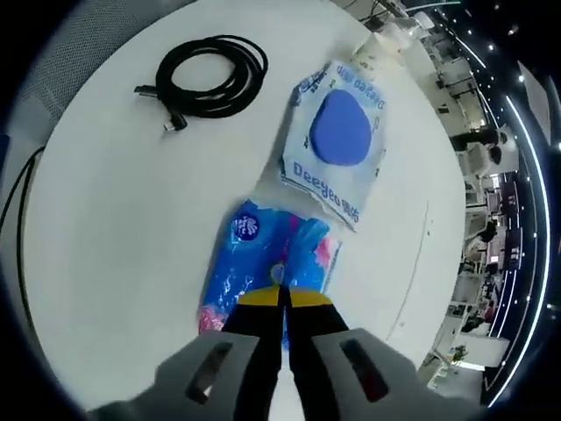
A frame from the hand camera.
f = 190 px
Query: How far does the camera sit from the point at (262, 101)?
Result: 17.0 centimetres.
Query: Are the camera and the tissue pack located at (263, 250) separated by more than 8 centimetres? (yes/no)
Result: Yes.
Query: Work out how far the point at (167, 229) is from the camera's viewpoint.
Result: 12.8 centimetres.
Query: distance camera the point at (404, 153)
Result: 28.8 centimetres.
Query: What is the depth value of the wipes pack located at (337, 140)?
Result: 19.0 centimetres.
